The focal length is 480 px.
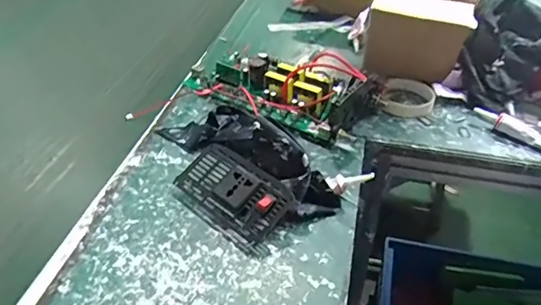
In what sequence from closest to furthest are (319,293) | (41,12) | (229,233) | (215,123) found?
(319,293)
(229,233)
(215,123)
(41,12)

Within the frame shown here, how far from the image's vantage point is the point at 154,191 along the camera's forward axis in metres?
0.549

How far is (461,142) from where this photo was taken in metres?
0.643

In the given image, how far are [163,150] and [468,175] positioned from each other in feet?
1.347

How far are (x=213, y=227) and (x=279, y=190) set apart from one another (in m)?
0.081

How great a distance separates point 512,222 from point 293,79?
119.0 centimetres

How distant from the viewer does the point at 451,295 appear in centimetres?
106.4

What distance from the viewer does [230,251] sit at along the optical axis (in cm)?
48.8

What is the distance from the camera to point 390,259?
1.102 metres

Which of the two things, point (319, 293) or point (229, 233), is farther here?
point (229, 233)

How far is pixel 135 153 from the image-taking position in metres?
0.604

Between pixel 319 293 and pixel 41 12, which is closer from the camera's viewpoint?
pixel 319 293

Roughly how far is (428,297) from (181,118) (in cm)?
72.4

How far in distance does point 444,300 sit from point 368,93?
62.4 cm

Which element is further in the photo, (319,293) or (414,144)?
(414,144)

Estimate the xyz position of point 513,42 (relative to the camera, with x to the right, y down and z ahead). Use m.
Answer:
(0.373, -0.170, 0.740)

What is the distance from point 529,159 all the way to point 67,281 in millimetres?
561

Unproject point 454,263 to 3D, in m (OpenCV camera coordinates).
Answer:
(0.421, 0.255, 1.102)

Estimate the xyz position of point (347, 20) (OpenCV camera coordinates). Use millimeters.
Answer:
(149, -255, 925)

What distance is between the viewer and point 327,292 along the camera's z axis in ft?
1.490

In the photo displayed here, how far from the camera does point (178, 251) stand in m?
0.484

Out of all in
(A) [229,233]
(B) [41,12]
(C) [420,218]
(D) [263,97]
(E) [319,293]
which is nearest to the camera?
(E) [319,293]

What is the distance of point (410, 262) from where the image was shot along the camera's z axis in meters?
1.105
